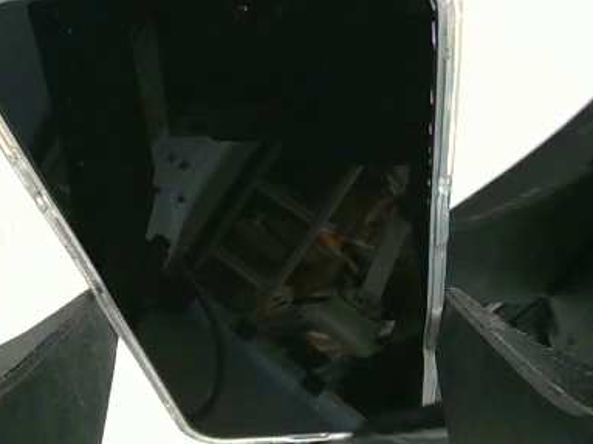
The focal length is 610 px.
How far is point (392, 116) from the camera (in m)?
0.099
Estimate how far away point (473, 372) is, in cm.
11.5
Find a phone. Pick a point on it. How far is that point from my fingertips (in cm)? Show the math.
Where the fingertips would meet: pixel (278, 301), depth ≈ 14.9 cm
Phone: pixel (217, 98), depth ≈ 9.8 cm
Ahead = object depth − fingertip depth = 9.8 − 14.9 = -5.1 cm
Right of the fingertips ≈ -0.9 cm
Down from the fingertips ≈ -3.8 cm
Distance = √(ahead² + right² + down²) = √((-5.1)² + (-0.9)² + (-3.8)²) = 6.4 cm
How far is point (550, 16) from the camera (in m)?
0.580
